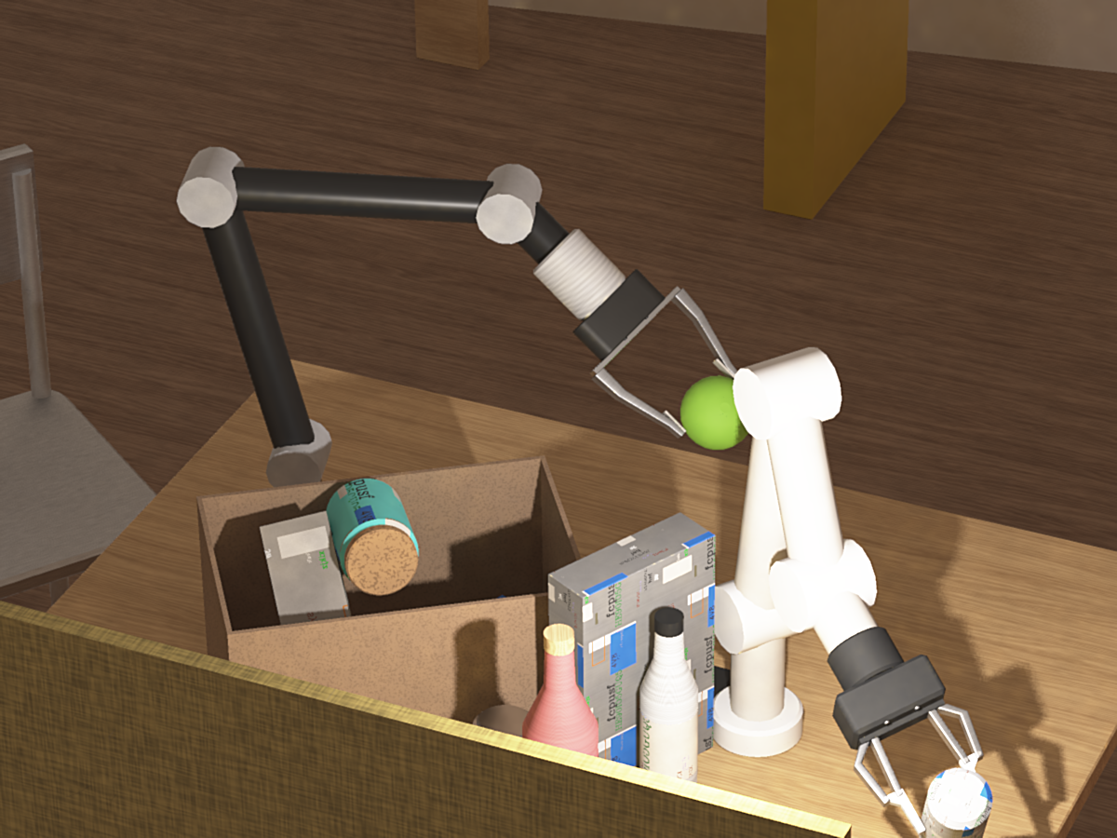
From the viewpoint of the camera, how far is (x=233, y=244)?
14.940 feet

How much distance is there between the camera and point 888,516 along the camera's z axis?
4.849m

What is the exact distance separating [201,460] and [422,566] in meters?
0.466

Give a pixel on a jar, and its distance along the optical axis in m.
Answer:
[372, 536], 4.400 m

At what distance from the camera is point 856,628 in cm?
420.9

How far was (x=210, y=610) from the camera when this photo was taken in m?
4.487

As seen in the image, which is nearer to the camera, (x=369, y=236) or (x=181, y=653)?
(x=181, y=653)

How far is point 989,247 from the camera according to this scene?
7.161 metres

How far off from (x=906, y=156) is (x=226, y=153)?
9.991 ft

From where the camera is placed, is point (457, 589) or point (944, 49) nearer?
point (457, 589)

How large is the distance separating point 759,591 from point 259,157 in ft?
10.632

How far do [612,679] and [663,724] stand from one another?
0.070m

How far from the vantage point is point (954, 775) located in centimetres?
410.7

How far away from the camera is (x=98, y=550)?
5.612m

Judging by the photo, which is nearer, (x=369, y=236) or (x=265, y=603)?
(x=265, y=603)

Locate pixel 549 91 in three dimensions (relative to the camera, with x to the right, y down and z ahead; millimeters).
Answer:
(-16, -595, 7649)

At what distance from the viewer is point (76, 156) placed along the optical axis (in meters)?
7.464

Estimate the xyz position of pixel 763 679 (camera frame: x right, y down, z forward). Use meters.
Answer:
(0.216, 0.274, 4.433)
